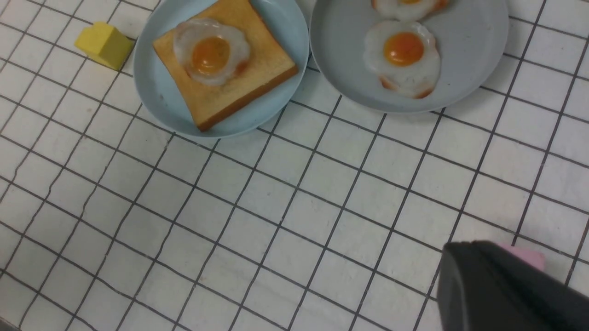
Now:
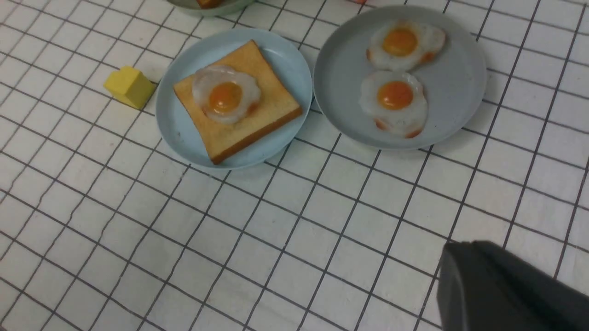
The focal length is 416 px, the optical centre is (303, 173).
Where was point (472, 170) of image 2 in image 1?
[489, 135]
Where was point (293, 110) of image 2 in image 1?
[287, 68]
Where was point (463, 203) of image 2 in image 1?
[478, 171]
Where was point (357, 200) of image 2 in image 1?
[360, 170]
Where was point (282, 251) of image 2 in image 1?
[279, 226]
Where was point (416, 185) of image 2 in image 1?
[425, 151]
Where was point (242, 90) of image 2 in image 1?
[229, 47]
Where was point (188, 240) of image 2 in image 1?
[176, 215]
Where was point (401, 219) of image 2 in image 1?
[408, 190]
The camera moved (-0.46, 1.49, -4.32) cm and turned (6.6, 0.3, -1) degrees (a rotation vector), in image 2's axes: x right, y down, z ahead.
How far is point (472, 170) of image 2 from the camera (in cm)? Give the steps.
In image 1: (489, 135)
Lens distortion: small
Without the rotation = (489, 135) rotated by (-6.6, -0.3, 1) degrees = (486, 186)
Parallax in y = 186 - 170 = 16 px
Pixels from centre = 186 - 173 = 13 px
Depth = (focal length · move down - pixels from centre · move ahead) / parallax = (416 · 1.49 - 13 · (-4.32)) / 16 = (619.84 - (-56.16)) / 16 = 676 / 16 = 42.2 cm
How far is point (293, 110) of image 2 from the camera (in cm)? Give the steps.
In image 1: (287, 68)
Lens distortion: small
Without the rotation = (287, 68) rotated by (-6.6, -0.3, 1) degrees = (287, 117)
Parallax in y = 117 - 110 = 7 px, too small to triangulate
Depth ≈ 46.5 cm
